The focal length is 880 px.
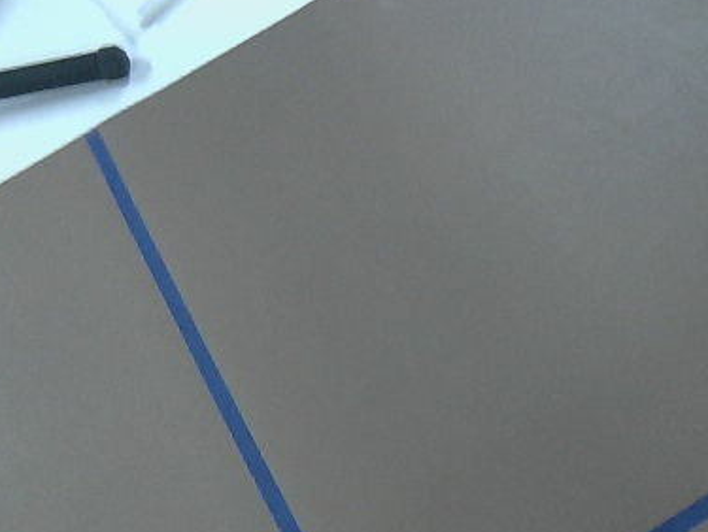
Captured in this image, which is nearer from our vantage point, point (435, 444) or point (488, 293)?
point (435, 444)

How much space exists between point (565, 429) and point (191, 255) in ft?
0.807

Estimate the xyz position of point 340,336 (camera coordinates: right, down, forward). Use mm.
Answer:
(-8, 41, 502)

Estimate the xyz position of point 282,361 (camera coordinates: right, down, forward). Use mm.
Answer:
(-41, 55, 502)

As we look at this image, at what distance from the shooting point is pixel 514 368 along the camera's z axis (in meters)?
0.475

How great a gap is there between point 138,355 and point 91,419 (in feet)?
0.148

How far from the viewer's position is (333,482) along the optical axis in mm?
467

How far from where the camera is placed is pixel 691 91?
52.7cm

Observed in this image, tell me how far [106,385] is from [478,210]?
24.2 centimetres

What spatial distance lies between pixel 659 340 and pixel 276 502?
0.224 m

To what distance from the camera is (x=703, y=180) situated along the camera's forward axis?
501 mm

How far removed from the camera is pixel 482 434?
0.462m

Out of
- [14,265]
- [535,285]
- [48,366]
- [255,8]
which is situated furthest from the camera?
[255,8]

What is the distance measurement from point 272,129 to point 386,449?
0.736 ft

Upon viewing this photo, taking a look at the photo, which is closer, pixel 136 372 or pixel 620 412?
pixel 620 412

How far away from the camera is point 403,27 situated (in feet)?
1.922

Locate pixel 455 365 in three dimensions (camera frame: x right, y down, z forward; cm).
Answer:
(5.6, 5.5, 48.1)

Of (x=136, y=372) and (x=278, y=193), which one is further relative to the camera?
(x=278, y=193)

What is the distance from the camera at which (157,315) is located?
529 millimetres

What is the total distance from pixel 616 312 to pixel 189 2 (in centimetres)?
47.7

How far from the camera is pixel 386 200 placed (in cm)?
53.4

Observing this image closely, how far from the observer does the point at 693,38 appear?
1.777ft

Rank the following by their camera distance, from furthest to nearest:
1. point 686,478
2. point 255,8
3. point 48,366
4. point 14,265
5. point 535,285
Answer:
point 255,8 > point 14,265 > point 48,366 > point 535,285 > point 686,478
